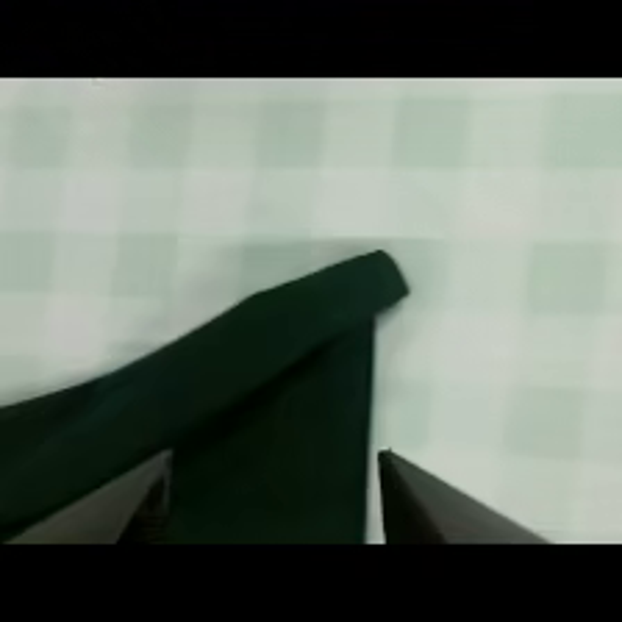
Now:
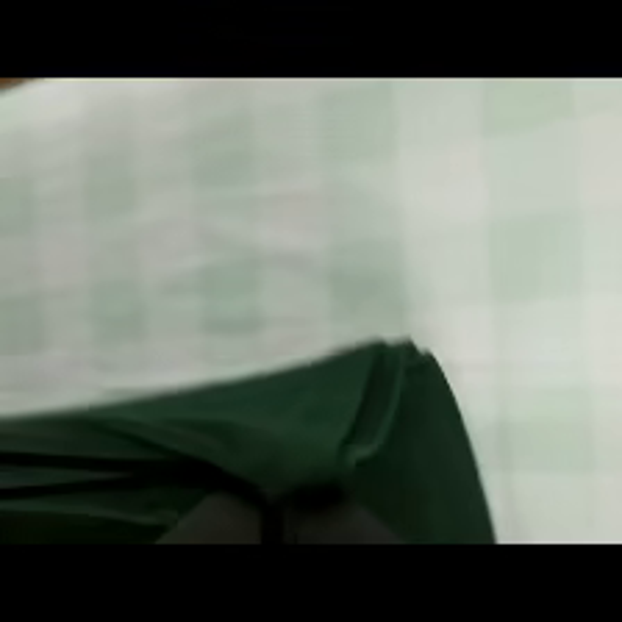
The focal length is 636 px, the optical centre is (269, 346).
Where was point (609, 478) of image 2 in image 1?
out of view
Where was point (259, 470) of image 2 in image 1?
on the gripper
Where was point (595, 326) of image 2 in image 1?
out of view
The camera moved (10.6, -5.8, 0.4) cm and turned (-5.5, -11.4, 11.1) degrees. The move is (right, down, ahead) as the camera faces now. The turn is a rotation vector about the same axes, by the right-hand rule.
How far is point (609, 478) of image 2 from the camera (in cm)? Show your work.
Match in image 1: out of view, so can't triangulate
Depth by eye ≈ 27.3 cm
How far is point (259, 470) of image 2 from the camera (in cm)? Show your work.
Match in image 1: it moves with the camera, so can't triangulate
Depth by eye ≈ 17.7 cm
